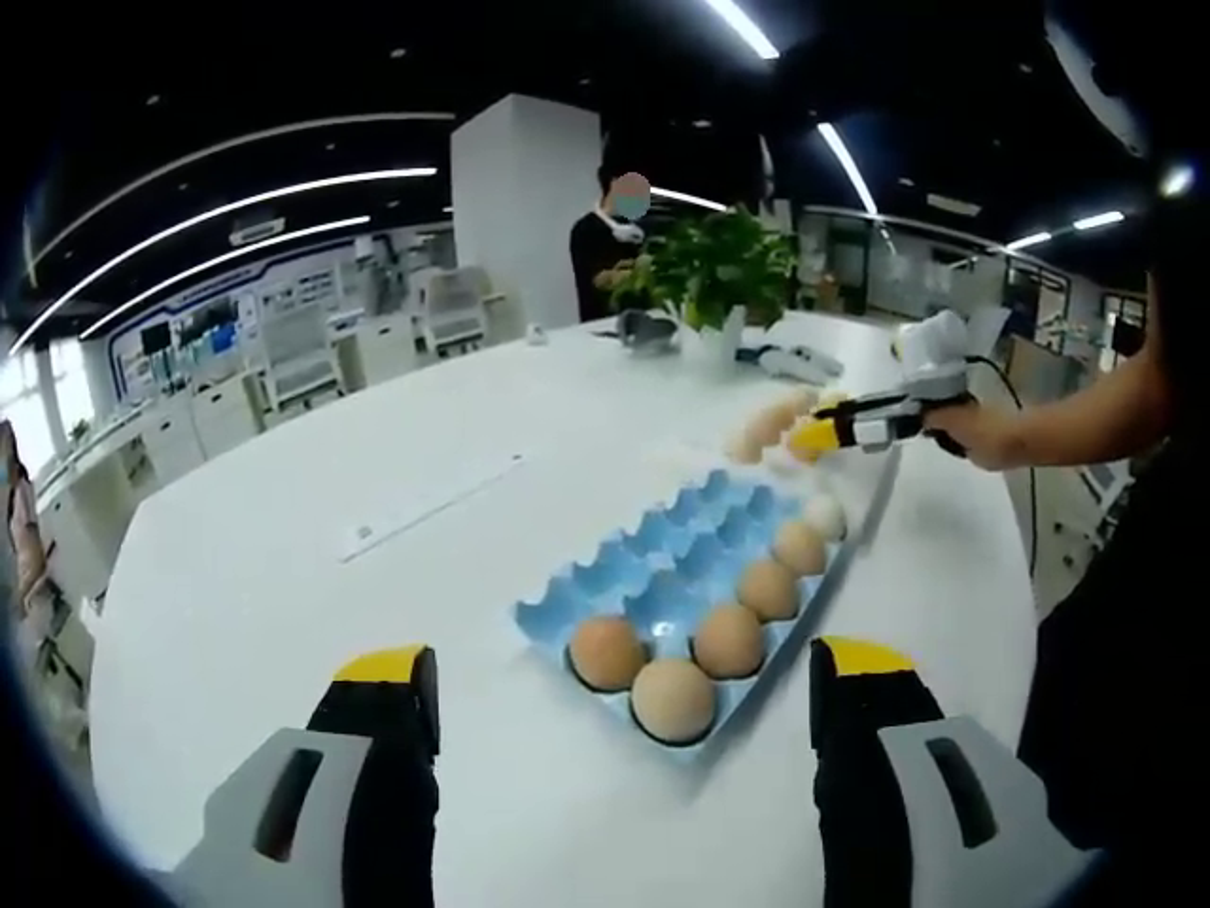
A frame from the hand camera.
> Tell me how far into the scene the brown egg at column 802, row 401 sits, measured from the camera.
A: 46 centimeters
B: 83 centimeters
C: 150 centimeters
A
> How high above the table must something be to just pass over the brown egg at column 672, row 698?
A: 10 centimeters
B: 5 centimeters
B
